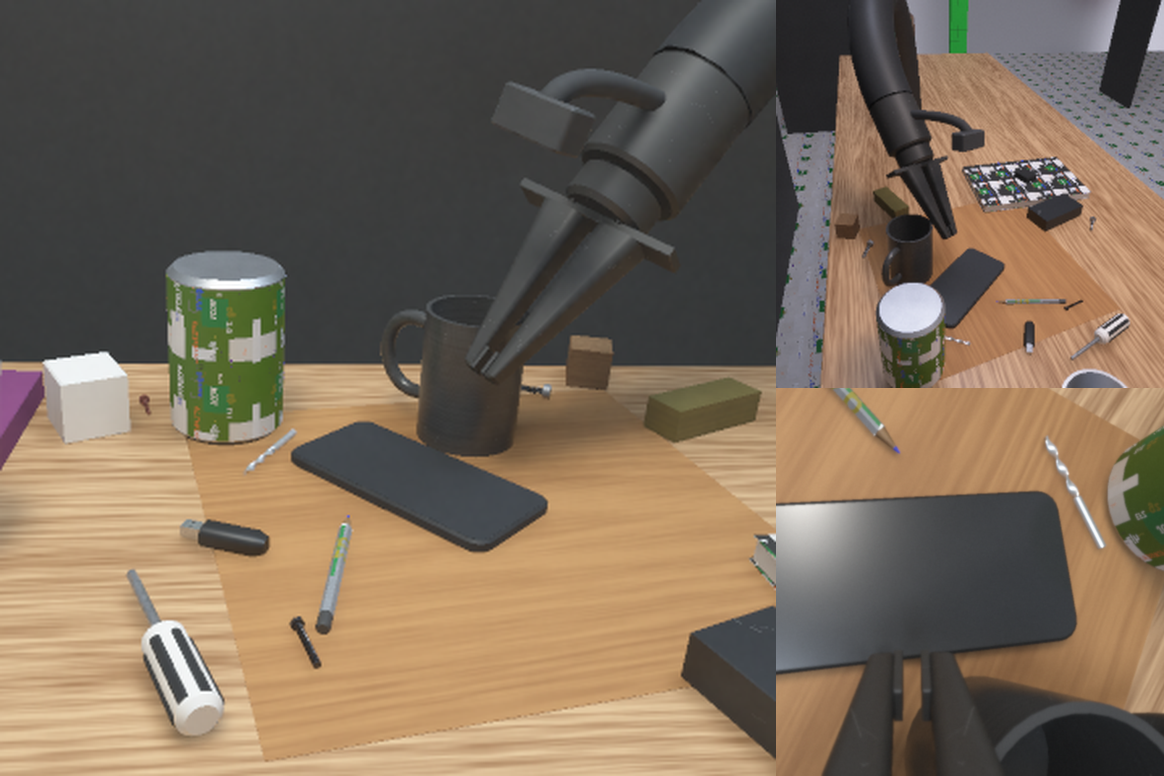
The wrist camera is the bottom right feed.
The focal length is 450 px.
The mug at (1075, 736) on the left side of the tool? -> no
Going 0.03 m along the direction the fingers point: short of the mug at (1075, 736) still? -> no
